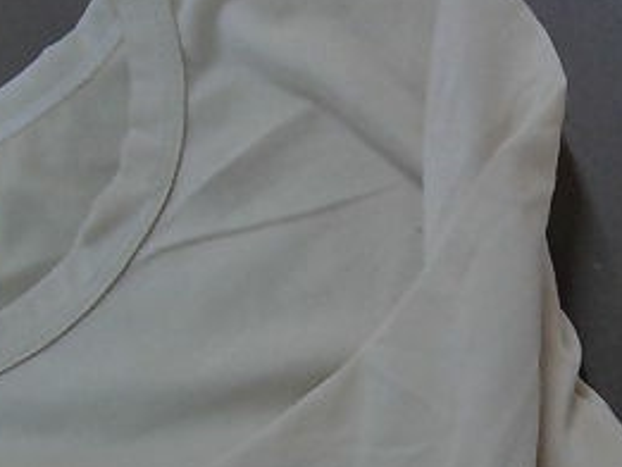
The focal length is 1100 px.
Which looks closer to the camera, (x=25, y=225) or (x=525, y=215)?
(x=525, y=215)

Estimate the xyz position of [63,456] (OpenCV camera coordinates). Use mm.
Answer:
(-70, 63, 319)

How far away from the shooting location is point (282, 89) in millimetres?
319

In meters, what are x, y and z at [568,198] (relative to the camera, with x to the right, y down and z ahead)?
(0.066, -0.009, 0.280)

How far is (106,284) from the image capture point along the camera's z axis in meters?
0.33

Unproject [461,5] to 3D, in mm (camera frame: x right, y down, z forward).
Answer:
(37, -55, 273)

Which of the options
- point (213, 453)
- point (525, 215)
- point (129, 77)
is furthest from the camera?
point (129, 77)

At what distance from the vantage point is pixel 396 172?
0.30 metres

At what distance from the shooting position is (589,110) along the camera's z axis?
0.931 feet

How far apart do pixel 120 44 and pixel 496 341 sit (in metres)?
0.16

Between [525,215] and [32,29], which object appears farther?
[32,29]

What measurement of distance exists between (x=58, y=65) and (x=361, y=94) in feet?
0.33

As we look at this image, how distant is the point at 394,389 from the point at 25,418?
117 millimetres

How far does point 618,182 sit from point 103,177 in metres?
0.15

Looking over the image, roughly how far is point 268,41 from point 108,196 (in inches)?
2.53

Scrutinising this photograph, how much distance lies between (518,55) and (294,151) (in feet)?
0.25

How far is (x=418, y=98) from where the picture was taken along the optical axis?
0.30m

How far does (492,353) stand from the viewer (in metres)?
0.24

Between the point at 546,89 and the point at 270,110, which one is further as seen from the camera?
the point at 270,110

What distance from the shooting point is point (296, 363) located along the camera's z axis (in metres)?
0.30

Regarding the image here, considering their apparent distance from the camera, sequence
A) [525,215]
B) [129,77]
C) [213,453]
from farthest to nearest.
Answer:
[129,77] > [213,453] > [525,215]

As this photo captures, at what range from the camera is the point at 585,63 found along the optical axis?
28.8 centimetres

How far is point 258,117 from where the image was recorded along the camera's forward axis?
1.051ft
